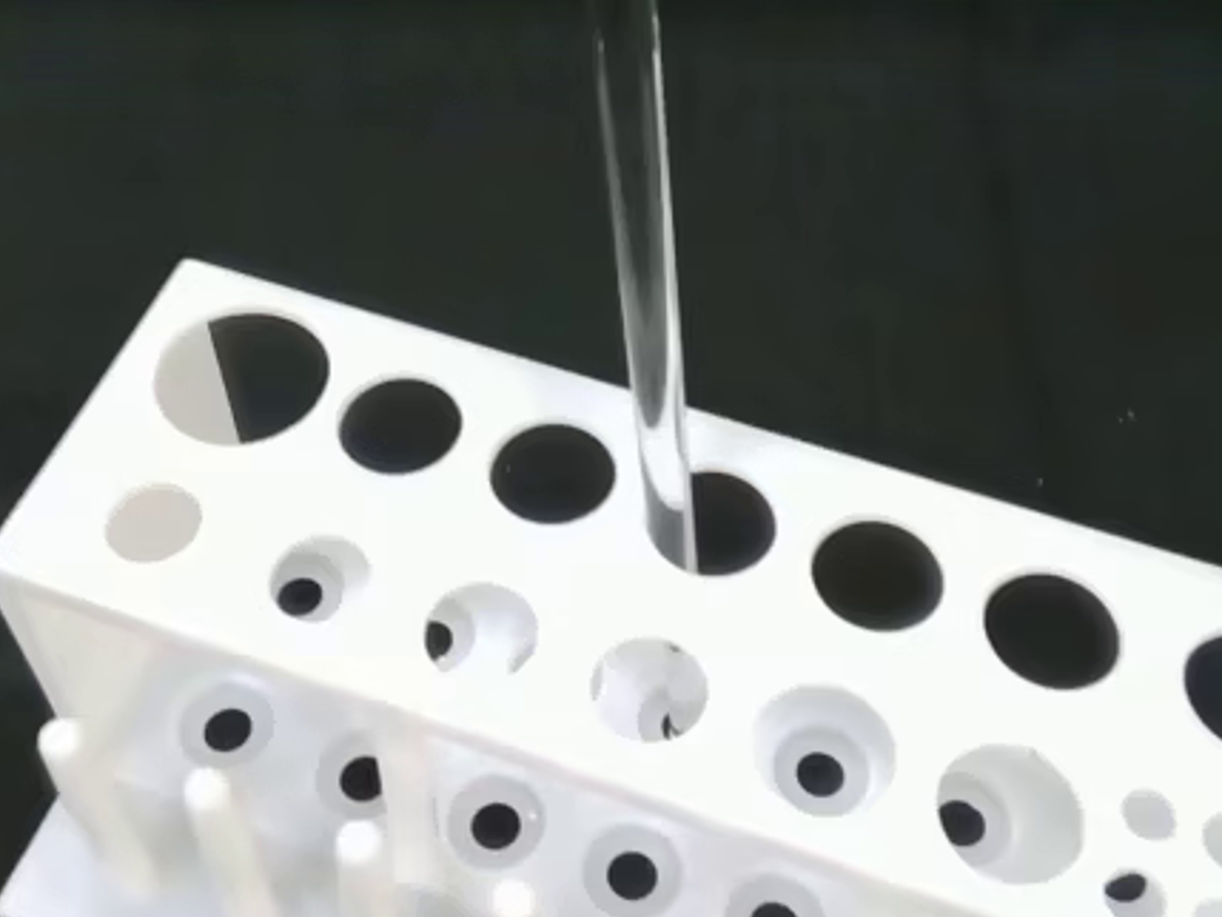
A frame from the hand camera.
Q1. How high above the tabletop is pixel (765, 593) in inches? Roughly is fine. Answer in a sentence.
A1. Pixel (765, 593) is 3 inches above the tabletop.

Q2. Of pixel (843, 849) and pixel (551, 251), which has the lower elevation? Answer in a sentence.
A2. Of pixel (843, 849) and pixel (551, 251), pixel (551, 251) is lower.

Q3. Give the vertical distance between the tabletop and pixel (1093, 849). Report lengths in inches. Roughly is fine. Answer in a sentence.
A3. Relative to the tabletop, the height of pixel (1093, 849) is 3 inches.

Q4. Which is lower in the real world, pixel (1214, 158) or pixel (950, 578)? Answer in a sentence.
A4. Of pixel (1214, 158) and pixel (950, 578), pixel (1214, 158) is lower.

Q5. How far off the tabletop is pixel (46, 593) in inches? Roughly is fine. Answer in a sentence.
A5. Measured up from the tabletop, pixel (46, 593) is at 3 inches.

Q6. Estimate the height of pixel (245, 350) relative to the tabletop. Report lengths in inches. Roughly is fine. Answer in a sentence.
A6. Pixel (245, 350) is 3 inches above the tabletop.

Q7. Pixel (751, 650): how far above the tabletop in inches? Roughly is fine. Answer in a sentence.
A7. Relative to the tabletop, the height of pixel (751, 650) is 3 inches.

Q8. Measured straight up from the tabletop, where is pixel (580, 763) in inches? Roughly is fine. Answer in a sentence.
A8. Measured up from the tabletop, pixel (580, 763) is at 3 inches.

